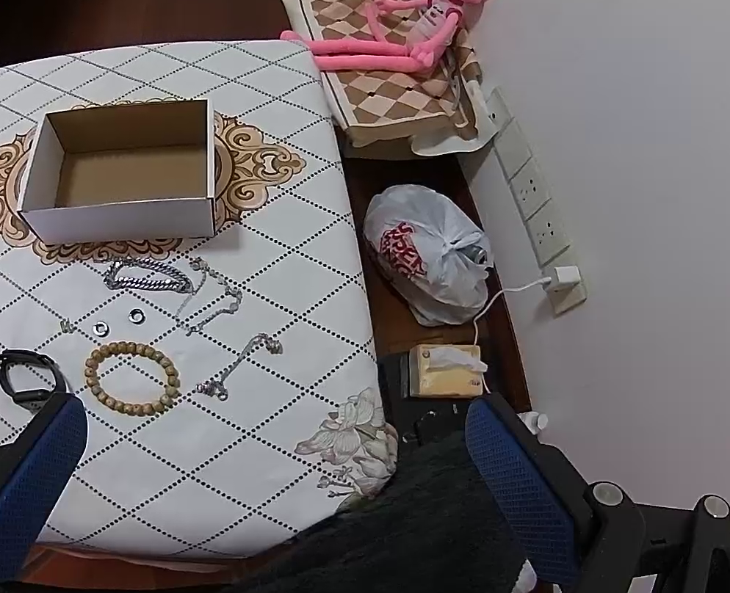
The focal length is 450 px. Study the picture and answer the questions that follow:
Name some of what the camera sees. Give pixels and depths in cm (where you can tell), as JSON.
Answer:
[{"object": "wooden bead bracelet", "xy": [132, 379]}, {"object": "black smart band", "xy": [26, 382]}, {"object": "patterned table", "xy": [280, 246], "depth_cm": 43.8}, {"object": "wall power strip", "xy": [536, 208], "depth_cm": 78.8}, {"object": "tissue box", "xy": [449, 370], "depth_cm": 82.7}, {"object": "silver chain bracelet", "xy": [147, 276]}]

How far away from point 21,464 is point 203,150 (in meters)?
0.441

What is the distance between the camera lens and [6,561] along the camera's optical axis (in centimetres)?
5.3

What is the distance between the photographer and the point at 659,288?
1.796ft

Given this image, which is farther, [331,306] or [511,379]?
[511,379]

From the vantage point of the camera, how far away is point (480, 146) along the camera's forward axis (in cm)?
88.7

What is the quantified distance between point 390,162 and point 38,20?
1257 mm

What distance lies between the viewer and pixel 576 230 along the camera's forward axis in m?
0.698

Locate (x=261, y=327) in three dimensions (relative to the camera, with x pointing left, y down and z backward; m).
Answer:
(0.093, 0.029, -0.404)

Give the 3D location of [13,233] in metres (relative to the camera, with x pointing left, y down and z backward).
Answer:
(0.361, -0.063, -0.364)

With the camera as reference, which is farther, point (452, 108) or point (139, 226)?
point (452, 108)

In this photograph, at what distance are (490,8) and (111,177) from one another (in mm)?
789

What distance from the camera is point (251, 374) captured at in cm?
38.7

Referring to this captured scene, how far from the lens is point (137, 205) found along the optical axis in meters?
0.342

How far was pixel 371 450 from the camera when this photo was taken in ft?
1.285

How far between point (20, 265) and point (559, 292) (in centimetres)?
79.8

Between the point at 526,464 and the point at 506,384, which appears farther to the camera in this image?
the point at 506,384

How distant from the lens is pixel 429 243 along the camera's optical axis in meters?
0.804
